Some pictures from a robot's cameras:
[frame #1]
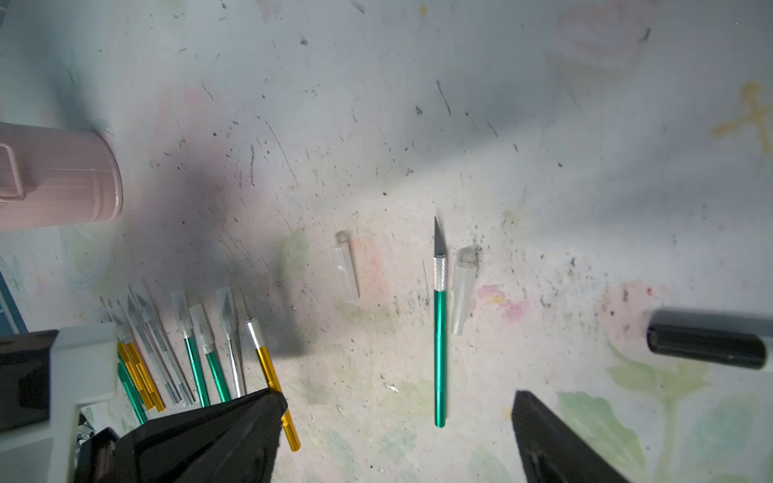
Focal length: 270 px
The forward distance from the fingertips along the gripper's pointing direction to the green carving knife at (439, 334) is 75 mm.
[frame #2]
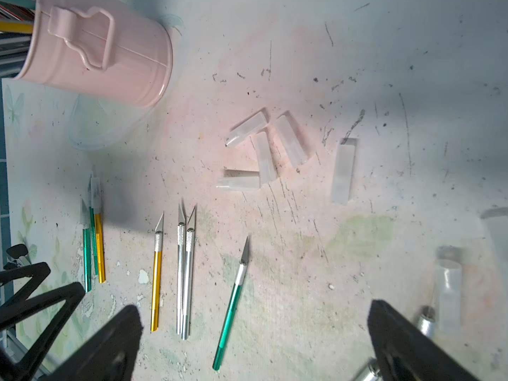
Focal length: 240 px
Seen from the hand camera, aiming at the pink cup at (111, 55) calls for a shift up.
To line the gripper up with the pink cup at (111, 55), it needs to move 120 mm left.
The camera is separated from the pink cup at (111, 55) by 205 mm.
